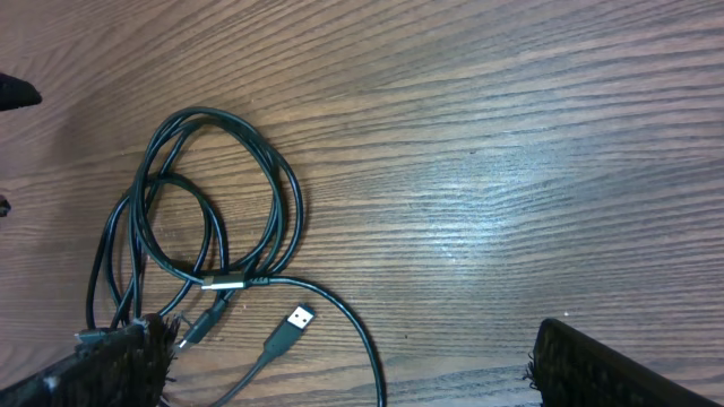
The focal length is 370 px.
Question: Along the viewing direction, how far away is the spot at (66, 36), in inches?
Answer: 14.1 in.

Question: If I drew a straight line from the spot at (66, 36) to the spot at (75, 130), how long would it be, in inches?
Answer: 4.0 in.

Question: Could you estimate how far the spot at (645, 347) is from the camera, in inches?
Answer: 6.7 in.

